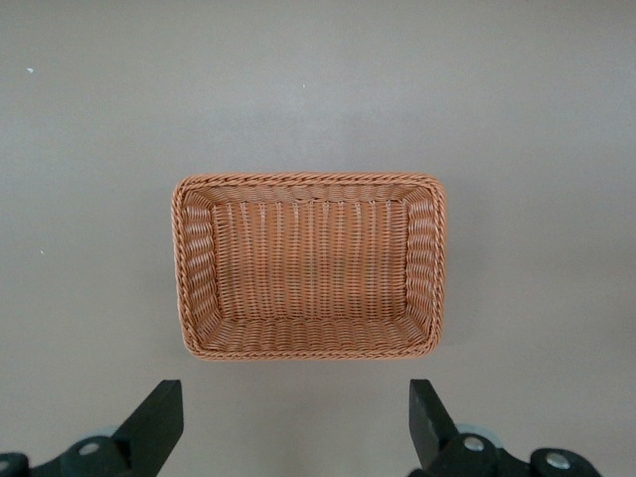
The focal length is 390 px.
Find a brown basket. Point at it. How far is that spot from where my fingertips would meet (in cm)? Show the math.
Where the fingertips would meet: pixel (296, 388), depth ≈ 16.4 cm
Brown basket: pixel (301, 265), depth ≈ 54.5 cm
Forward = object depth − fingertip depth = 54.5 − 16.4 = 38.1 cm
Right of the fingertips ≈ -1.7 cm
Down from the fingertips ≈ -3.0 cm
Distance = √(forward² + right² + down²) = √(38.1² + (-1.7)² + (-3.0)²) = 38.3 cm
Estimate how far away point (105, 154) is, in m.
0.519
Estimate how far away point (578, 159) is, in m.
0.531
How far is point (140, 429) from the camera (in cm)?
11.6
